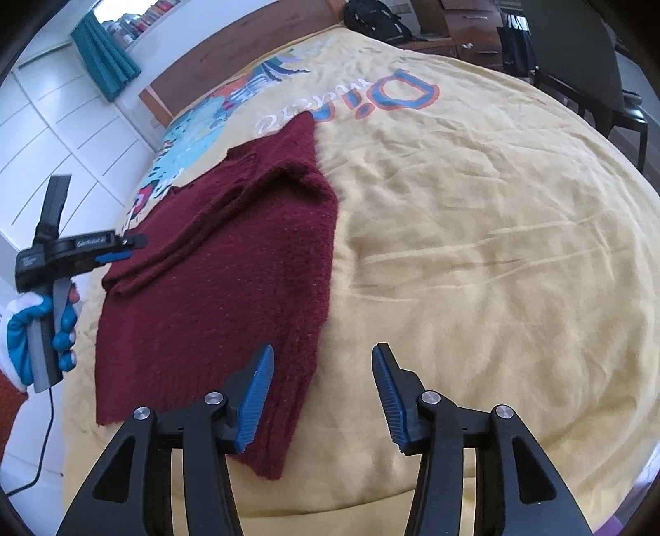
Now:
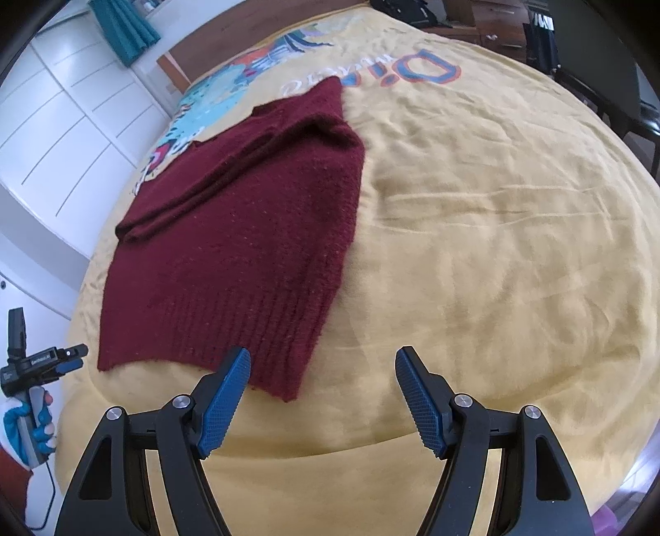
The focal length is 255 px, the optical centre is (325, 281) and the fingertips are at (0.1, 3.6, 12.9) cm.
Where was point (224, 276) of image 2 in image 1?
[203, 350]
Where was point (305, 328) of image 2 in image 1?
[282, 416]
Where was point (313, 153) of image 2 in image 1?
[284, 209]
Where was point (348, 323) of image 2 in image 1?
[327, 406]
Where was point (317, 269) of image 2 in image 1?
[290, 354]
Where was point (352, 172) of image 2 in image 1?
[323, 236]
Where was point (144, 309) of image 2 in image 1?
[133, 372]
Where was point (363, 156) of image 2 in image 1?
[336, 210]
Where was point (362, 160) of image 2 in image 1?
[334, 217]
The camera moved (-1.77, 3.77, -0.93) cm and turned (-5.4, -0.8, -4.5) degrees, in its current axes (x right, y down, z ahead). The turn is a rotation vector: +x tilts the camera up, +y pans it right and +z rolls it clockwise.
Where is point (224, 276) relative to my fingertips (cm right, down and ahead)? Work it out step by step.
Same point in image 1: (203, 350)
Lens distortion: too large to triangulate
Estimated depth ~ 22.1 cm
Right of the camera ~ -9.2 cm
Down from the camera ~ -0.4 cm
From the fingertips = (right, down, depth) - fingertips = (-9.2, -0.4, 22.1) - (0.1, 3.6, 12.9) = (-9.3, -4.0, 9.2) cm
Would closing now pinch that exact spot? no
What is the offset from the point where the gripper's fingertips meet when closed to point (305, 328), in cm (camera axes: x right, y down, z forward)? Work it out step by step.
Same point in image 1: (282, 416)
Lens distortion: too large to triangulate
Estimated depth ~ 16.0 cm
Right of the camera = (x - centre x) * depth / focal length = (305 - 325) * 16.0 / 255 = -1.3 cm
Down from the camera = (y - centre y) * depth / focal length = (328 - 281) * 16.0 / 255 = 2.9 cm
From the fingertips = (right, down, depth) - fingertips = (-1.3, 2.9, 16.0) - (0.1, 3.6, 12.9) = (-1.4, -0.7, 3.1) cm
Would closing now pinch that exact spot? no
